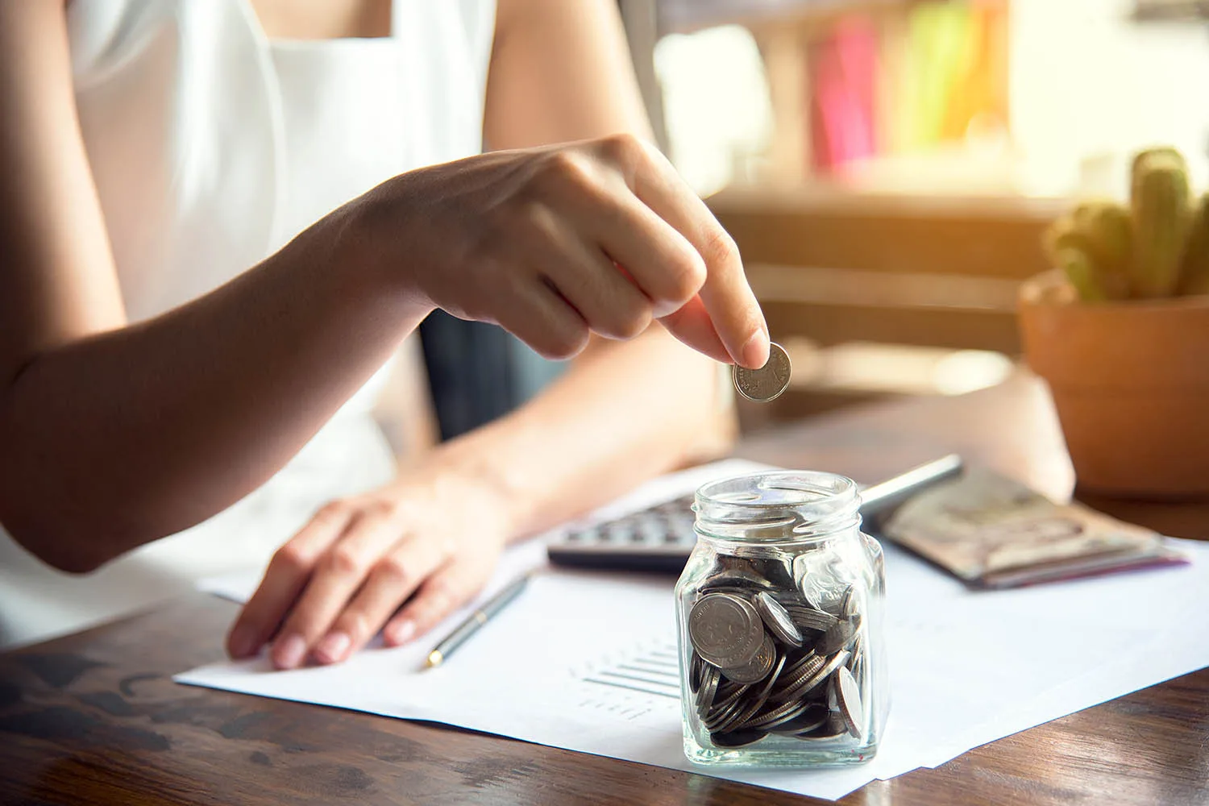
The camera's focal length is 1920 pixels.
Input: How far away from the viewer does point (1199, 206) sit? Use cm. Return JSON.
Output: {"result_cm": 81.6}
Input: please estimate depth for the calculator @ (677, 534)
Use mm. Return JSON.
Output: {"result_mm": 783}
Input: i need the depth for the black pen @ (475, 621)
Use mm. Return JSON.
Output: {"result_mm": 720}
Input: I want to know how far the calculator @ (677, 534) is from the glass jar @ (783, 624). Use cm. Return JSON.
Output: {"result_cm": 22.4}
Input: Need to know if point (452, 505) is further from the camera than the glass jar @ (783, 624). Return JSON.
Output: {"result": true}
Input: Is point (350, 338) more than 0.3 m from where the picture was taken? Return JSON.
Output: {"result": true}
